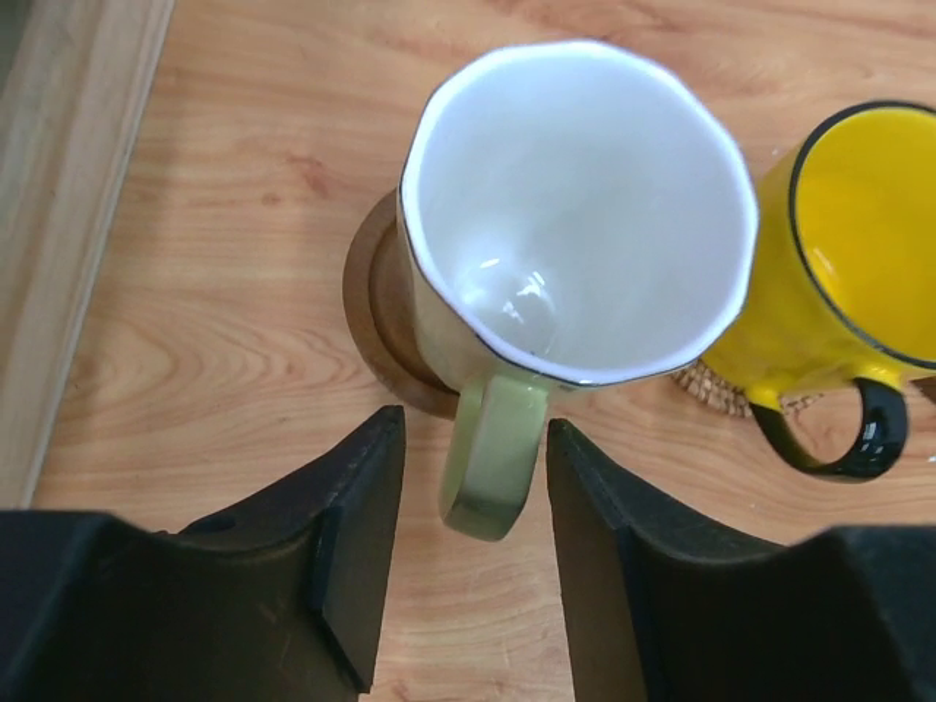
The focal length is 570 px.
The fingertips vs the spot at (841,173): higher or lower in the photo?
lower
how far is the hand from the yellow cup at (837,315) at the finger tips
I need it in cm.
11.0 centimetres
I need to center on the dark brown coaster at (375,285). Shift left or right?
left
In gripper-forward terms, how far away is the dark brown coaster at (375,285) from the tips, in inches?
3.5 inches
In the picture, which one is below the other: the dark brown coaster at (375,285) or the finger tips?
the finger tips
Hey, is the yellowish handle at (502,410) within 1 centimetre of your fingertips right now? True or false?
false
